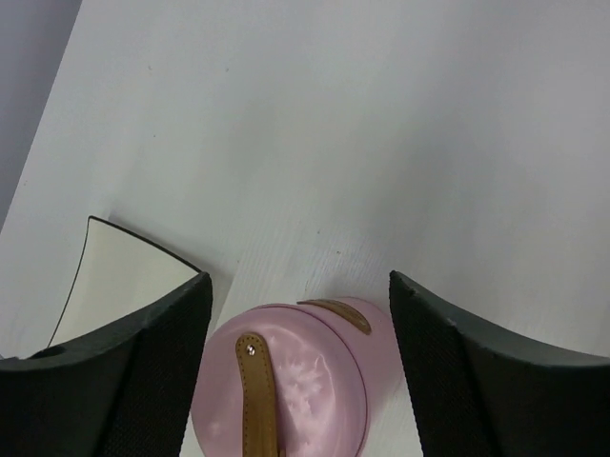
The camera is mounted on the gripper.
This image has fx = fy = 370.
Operator: Determine how far the end effector tips are from the brown strap at [259, 428].
Robot: 3.8 inches
Operator: Tell me the sideways distance I'd have to cover to line up with the lid at [320, 397].
Robot: right 0.4 inches
